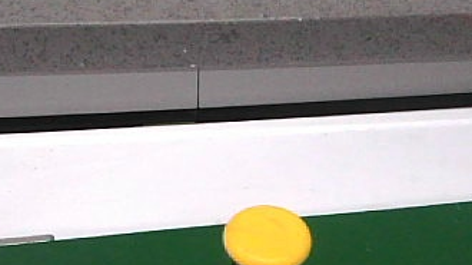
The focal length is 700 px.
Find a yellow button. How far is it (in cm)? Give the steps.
Pixel: (265, 239)
Endpoints: (225, 232), (311, 247)
Apparent size = sqrt((311 - 225)^2 + (247 - 232)^2) = 87 px
Real size ≈ 3.8 cm
Distance = focal length * real size / apparent size = 700 * 3.8 / 87 = 30.6 cm
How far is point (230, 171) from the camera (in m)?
0.543
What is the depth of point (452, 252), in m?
0.399
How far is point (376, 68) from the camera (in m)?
0.582
